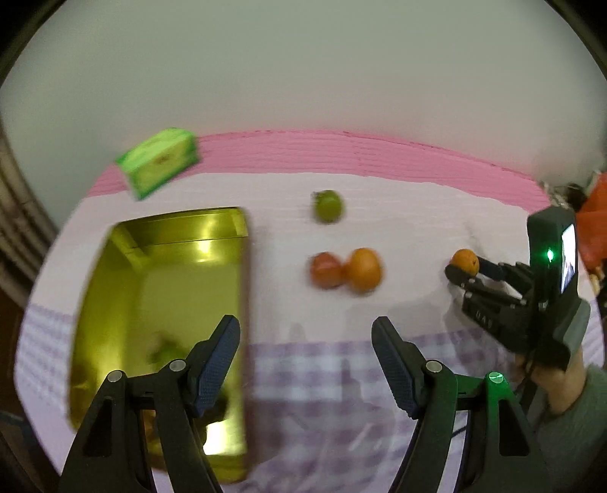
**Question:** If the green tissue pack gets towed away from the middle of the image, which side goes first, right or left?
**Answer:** left

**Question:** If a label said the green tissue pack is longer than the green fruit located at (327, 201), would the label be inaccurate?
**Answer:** no

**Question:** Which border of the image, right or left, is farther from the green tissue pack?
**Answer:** right

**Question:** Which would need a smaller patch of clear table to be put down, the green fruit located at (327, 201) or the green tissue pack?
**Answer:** the green fruit

